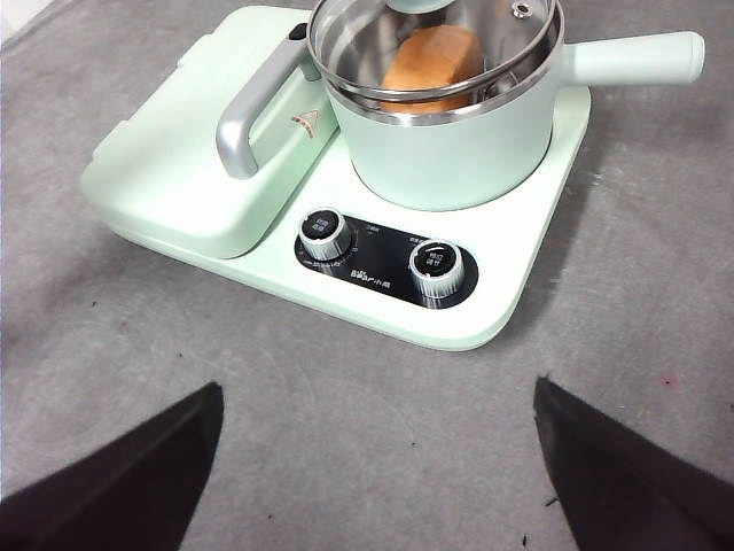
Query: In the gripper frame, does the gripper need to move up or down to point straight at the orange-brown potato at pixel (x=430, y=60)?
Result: The gripper should go up.
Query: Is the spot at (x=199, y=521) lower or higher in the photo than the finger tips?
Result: The spot at (x=199, y=521) is lower in the photo.
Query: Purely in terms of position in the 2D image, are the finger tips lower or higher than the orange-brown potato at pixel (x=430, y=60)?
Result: The finger tips are lower in the 2D image.
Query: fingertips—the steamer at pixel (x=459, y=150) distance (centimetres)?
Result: Something like 22.5 centimetres.
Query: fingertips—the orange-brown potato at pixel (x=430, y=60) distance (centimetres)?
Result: Something like 25.7 centimetres.
